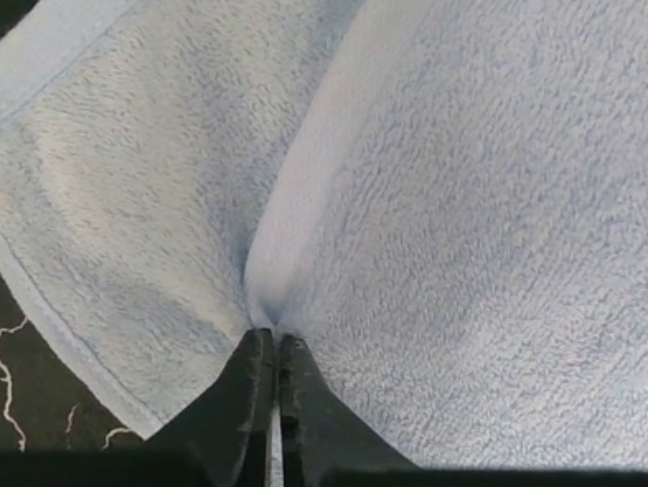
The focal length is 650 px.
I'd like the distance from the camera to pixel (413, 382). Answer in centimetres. 14.9 centimetres
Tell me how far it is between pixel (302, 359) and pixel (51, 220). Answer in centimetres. 7.0 centimetres
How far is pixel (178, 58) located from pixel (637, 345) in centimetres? 11.7 centimetres
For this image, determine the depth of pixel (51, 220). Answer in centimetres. 14.8 centimetres
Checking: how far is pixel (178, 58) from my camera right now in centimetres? 13.8 centimetres
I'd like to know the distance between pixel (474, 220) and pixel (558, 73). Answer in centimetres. 3.3 centimetres
